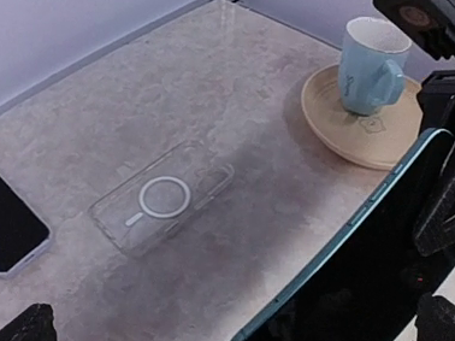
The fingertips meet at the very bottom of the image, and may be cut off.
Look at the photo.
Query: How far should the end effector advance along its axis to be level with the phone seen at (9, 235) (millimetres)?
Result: 229
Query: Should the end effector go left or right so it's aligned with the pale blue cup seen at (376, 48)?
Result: right
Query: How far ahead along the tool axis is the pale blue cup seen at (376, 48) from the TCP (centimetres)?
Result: 38.9
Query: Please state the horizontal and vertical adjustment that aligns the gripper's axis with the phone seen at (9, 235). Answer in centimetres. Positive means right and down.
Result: (-22.5, 18.6)
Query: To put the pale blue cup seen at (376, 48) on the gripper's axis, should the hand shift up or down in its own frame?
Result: down
